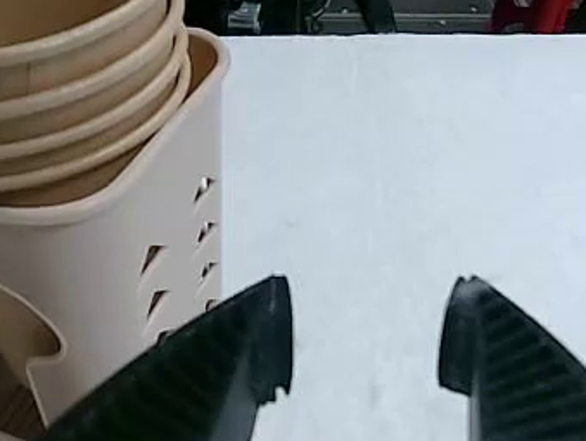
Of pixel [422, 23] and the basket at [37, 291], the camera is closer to the basket at [37, 291].
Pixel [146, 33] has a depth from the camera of 15.2 cm.
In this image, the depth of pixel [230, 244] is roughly 35.8 cm.
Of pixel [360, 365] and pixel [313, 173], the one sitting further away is pixel [313, 173].
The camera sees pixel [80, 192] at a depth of 15.8 cm.
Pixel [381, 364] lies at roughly 31.4 cm from the camera.
